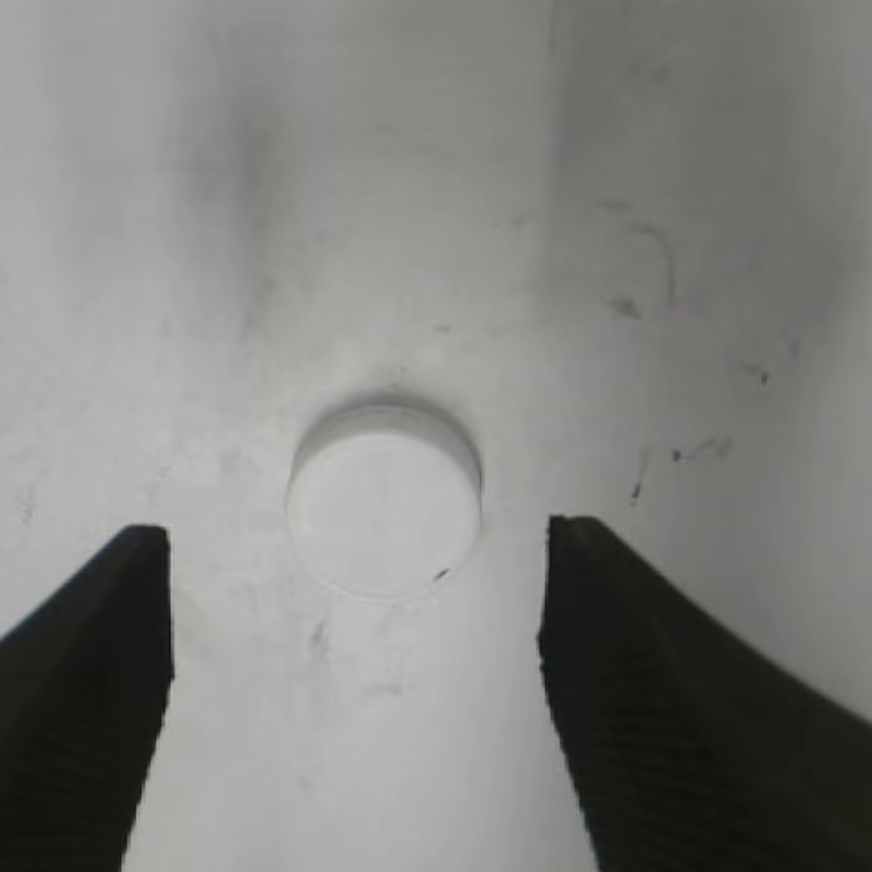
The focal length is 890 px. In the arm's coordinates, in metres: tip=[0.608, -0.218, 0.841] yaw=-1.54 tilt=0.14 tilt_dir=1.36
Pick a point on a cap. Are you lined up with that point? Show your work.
Cap: at (384, 500)
Going straight down, the gripper lands at: (390, 434)
Offset right in the picture ≈ 0.000 m
Offset up in the picture ≈ -0.013 m
Picture right, in the arm's axes = (cos(yaw), sin(yaw)) = (cos(-1.54), sin(-1.54)) = (0.031, -1.000)
Picture up, in the arm's axes = (-sin(yaw), cos(yaw)) = (1.000, 0.031)
Move = offset right × picture right + offset up × picture up = 0.000 × (0.031, -1.000) + (-0.013) × (1.000, 0.031) = (-0.013, 0.000) m
Target = tip + move = (0.608, -0.218) + (-0.013, 0.000) = (0.595, -0.218) m
Distance to move = √((-0.013)² + 0.000²) = 0.013 m
Lined up (within 0.02 m)? 0.013 < 0.02, so yes
